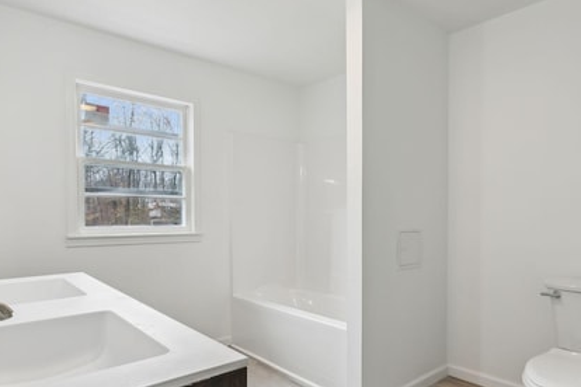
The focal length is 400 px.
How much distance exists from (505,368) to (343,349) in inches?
43.3

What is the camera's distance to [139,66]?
10.3ft

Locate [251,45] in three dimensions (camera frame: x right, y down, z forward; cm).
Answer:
(-28, -112, 313)

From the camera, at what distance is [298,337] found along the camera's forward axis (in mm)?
2694

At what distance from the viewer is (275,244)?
12.6 feet

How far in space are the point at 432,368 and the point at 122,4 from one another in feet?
10.1

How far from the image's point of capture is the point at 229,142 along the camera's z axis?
3.58 metres

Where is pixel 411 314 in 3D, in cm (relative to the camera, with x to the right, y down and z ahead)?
(80, 79, 249)

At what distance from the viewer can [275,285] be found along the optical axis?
379cm

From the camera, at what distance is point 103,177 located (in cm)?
304

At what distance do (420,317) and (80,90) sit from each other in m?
2.82

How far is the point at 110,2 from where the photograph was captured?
2.57 m

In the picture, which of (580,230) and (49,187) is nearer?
(580,230)

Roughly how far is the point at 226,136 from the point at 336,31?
1303 mm

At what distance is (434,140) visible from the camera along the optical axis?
8.88ft

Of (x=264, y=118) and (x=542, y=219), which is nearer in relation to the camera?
(x=542, y=219)

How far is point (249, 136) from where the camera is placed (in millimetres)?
3708

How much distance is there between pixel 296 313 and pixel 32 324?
172 cm

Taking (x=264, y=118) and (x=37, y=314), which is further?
(x=264, y=118)

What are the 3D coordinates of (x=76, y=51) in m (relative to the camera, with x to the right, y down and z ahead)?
(-1.44, -0.96, 2.90)

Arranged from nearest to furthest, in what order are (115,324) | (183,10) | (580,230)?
(115,324) < (580,230) < (183,10)

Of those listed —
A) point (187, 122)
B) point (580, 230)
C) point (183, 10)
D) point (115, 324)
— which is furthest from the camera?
point (187, 122)

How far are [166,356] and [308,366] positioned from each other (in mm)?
1846
